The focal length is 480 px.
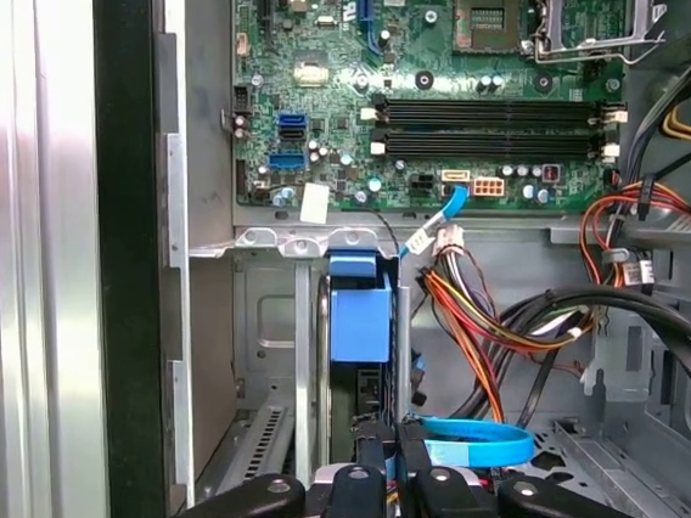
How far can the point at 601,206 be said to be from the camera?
0.290m

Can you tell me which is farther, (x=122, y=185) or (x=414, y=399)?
(x=414, y=399)

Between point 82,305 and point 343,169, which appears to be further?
point 82,305

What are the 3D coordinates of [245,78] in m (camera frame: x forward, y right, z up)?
(0.310, -0.065, 0.116)

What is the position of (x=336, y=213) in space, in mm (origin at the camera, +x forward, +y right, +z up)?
(319, -6, 30)

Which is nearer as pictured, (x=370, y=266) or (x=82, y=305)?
(x=370, y=266)

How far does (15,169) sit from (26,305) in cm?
9.6

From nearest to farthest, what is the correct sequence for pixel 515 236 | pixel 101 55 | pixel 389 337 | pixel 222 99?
1. pixel 101 55
2. pixel 389 337
3. pixel 222 99
4. pixel 515 236

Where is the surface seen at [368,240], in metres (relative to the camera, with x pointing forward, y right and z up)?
(0.172, 0.008, 0.007)

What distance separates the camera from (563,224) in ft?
1.051

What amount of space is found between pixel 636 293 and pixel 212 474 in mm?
236

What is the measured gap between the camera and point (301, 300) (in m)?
0.179

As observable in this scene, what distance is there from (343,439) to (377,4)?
0.262 meters

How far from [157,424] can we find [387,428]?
7.8cm

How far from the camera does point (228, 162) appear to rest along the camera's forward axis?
31.1 cm

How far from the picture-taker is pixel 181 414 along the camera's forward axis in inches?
6.67

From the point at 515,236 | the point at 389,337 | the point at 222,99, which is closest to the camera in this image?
the point at 389,337

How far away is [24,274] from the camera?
0.339 meters

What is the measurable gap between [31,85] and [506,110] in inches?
12.62

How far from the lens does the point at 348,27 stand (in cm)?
30.6

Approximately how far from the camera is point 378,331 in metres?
0.176

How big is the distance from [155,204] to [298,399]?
0.087 m

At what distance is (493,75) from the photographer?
30.6cm
